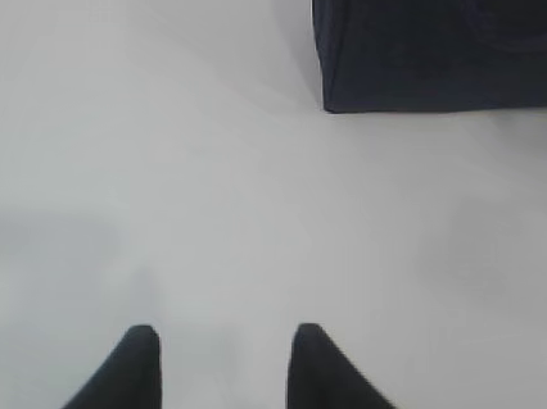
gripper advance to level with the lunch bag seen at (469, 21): 9 in
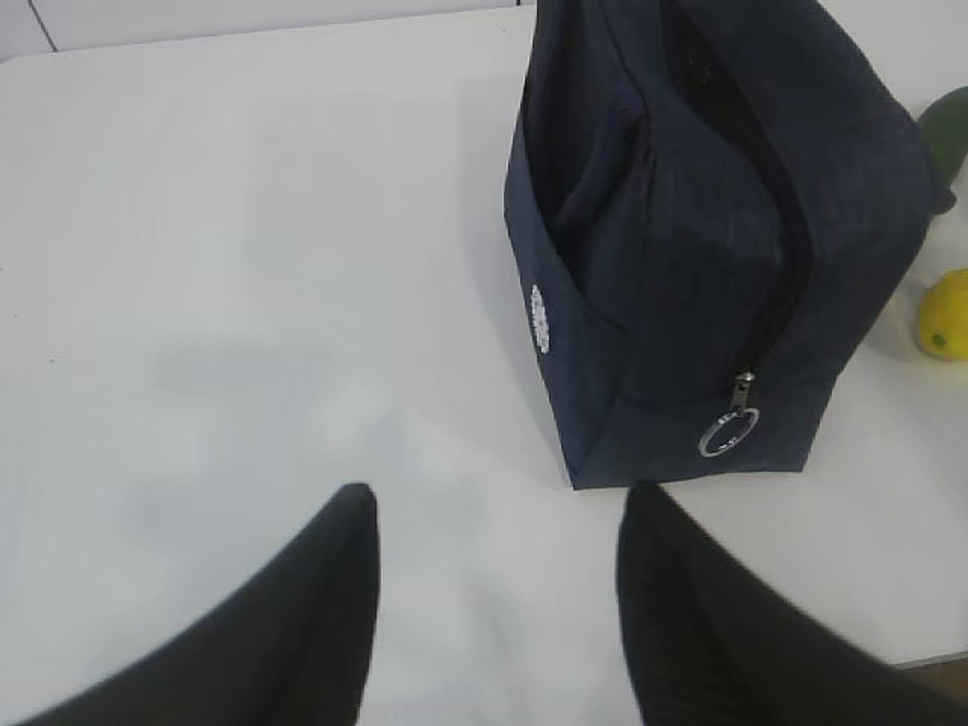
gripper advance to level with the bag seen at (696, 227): 6 in
